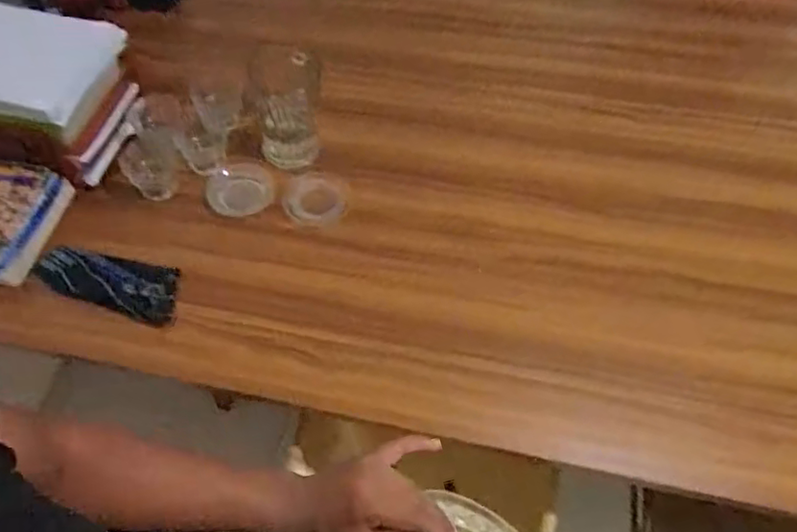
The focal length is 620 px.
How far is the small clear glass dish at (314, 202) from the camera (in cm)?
113.7
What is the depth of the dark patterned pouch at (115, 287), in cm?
103.9
